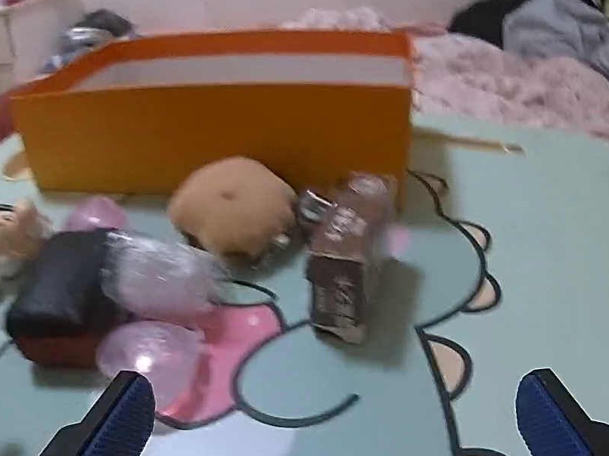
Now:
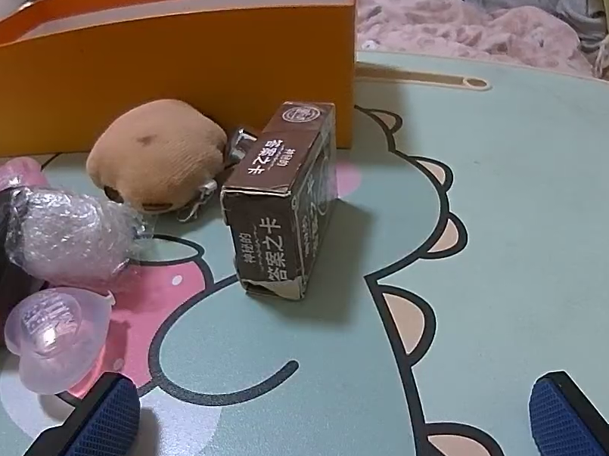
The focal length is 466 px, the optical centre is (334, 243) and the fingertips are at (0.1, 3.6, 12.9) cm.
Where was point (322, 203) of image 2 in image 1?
[381, 262]
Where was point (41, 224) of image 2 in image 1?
[139, 266]
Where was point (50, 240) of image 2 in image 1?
[146, 280]
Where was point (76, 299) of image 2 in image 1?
[169, 333]
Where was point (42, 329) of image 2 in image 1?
[139, 356]
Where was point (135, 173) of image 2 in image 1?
[218, 225]
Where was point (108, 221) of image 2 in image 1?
[198, 268]
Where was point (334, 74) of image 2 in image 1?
[391, 145]
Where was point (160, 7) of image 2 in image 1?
[229, 65]
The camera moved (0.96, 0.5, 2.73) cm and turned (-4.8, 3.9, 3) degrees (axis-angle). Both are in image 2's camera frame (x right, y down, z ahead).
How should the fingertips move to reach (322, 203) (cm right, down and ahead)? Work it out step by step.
Match in image 1: (381, 262)
Lens distortion: small
Corrected for the turn = (381, 262) rotated by (4.8, -3.9, -3) degrees = (349, 221)
Shift in x = 349 − 322 = 27 px
Pixels from centre = 349 − 334 = 15 px
Depth = (focal length × move right − pixels from centre × move ahead) ÷ shift = (466 × 0.96 − 15 × 2.73) ÷ 27 = (447.36 − 40.95) ÷ 27 = 406.41 ÷ 27 = 15.1 cm
Right of the camera = (x − centre x) × depth ÷ focal length = (322 − 334) × 15.1 ÷ 466 = -0.4 cm
Down from the camera = (y − centre y) × depth ÷ focal length = (203 − 243) × 15.1 ÷ 466 = -1.3 cm
From the fingertips = (right, down, depth) − fingertips = (-0.4, -1.3, 15.1) − (0.1, 3.6, 12.9) = (-0.5, -4.9, 2.2) cm
Between the fingers? no
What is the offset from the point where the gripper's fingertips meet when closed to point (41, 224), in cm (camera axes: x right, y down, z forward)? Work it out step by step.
Match in image 1: (139, 266)
Lens distortion: too large to triangulate
Estimated depth ≈ 12.4 cm
Right of the camera ≈ -9.1 cm
Down from the camera ≈ -0.6 cm
From the fingertips = (right, down, depth) − fingertips = (-9.1, -0.6, 12.4) − (0.1, 3.6, 12.9) = (-9.2, -4.2, -0.5) cm
Between the fingers? no
